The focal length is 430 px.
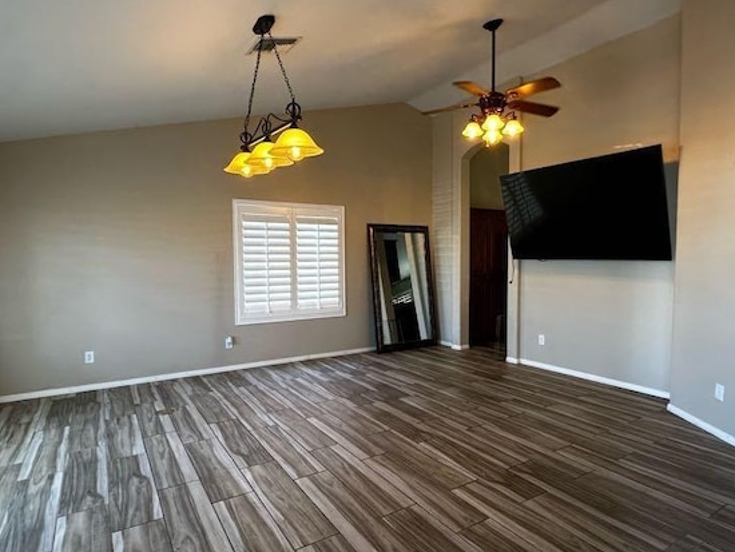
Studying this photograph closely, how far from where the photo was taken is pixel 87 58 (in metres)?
2.88

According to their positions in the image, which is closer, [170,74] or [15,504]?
[15,504]

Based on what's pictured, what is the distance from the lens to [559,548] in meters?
1.99

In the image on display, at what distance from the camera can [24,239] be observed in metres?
4.38

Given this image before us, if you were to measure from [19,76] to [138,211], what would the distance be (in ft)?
6.66

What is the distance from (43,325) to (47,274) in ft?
1.69

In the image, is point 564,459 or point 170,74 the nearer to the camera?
point 564,459

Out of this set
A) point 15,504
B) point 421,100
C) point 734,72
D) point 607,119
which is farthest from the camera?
point 421,100

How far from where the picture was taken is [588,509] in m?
2.29

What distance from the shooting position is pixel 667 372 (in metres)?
4.05

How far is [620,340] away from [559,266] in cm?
106

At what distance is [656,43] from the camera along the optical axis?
13.3 feet

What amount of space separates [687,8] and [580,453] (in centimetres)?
371

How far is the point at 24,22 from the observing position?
2.31m

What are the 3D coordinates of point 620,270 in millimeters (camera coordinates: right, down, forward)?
(2644, -53, 4412)

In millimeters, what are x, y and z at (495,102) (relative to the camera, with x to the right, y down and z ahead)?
(1068, -1444, 3601)

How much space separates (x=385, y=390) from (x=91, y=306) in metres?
3.22

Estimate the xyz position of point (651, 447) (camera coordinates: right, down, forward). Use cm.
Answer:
(207, 125, 305)

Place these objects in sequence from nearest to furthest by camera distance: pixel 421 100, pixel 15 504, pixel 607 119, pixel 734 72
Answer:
pixel 15 504 → pixel 734 72 → pixel 607 119 → pixel 421 100

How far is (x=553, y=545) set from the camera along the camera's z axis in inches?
79.2

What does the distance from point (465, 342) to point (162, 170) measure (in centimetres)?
464

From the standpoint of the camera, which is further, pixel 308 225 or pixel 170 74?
pixel 308 225

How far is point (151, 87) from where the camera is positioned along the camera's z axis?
368 centimetres
